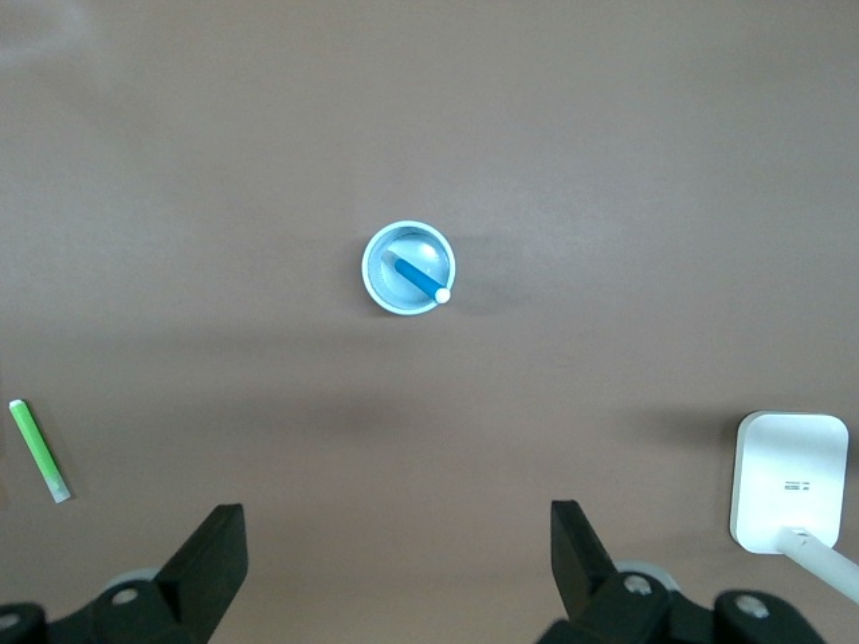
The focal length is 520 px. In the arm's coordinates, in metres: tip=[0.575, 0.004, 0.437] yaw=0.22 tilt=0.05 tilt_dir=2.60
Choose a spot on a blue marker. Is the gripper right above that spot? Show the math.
Blue marker: at (419, 278)
Where the gripper would land: (433, 344)
Offset right in the picture ≈ -0.011 m
Offset up in the picture ≈ 0.076 m
Picture right, in the arm's axes = (cos(yaw), sin(yaw)) = (cos(0.22), sin(0.22)) = (0.976, 0.218)
Picture up, in the arm's axes = (-sin(yaw), cos(yaw)) = (-0.218, 0.976)
Move = offset right · picture right + offset up · picture up = -0.011 · (0.976, 0.218) + 0.076 · (-0.218, 0.976) = (-0.027, 0.072) m
Goal = tip + move = (0.575, 0.004) + (-0.027, 0.072) = (0.548, 0.076) m
Length of the move = √((-0.027)² + 0.072²) = 0.077 m
Lined up (within 0.02 m)? 0.077 ≥ 0.02, so no
